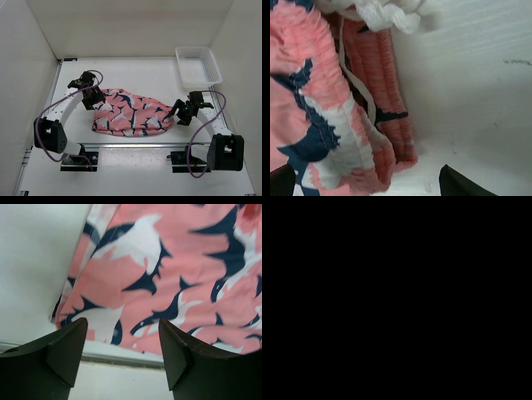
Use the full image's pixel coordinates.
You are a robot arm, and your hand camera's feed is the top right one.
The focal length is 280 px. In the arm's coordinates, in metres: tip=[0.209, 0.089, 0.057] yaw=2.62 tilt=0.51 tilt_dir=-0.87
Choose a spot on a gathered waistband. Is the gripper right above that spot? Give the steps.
Gathered waistband: at (327, 127)
Going straight down, the gripper lands at: (387, 141)
Offset right in the image ≈ -0.024 m
Offset up in the image ≈ 0.018 m
Image right, in the arm's axes = (cos(yaw), sin(yaw)) = (cos(2.62), sin(2.62)) = (-0.867, 0.498)
Image up, in the arm's axes = (-sin(yaw), cos(yaw)) = (-0.498, -0.867)
Move = offset right × image right + offset up × image up = -0.024 × (-0.867, 0.498) + 0.018 × (-0.498, -0.867) = (0.012, -0.028) m
Goal = tip + move = (0.209, 0.089) + (0.012, -0.028) = (0.221, 0.061) m
Distance to move = √(0.012² + (-0.028)²) = 0.030 m
Lined up (within 0.02 m)? 0.030 ≥ 0.02, so no
